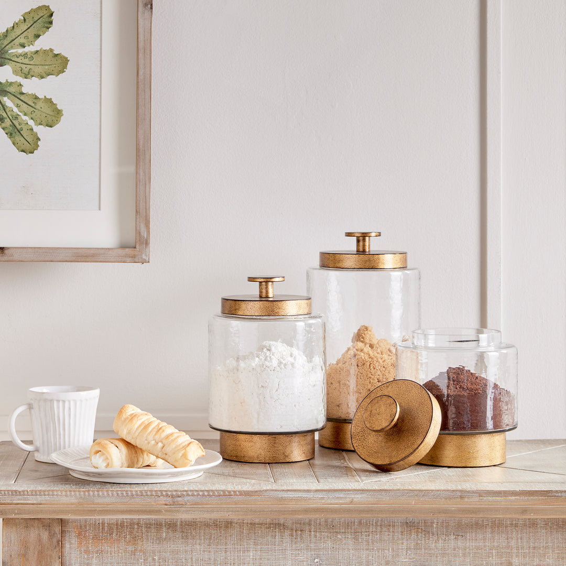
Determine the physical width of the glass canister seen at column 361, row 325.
0.14 m
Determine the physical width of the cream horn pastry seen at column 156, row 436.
0.04 m
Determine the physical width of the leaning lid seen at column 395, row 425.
0.12 m
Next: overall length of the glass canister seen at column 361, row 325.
0.31 m
